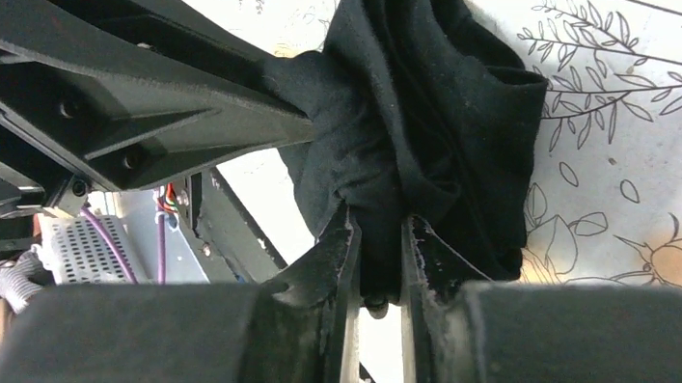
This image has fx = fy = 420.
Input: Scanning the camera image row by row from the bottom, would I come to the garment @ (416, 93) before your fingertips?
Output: Nope
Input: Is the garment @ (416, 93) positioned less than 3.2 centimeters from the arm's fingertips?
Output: Nope
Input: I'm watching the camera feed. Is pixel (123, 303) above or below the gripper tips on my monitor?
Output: Below
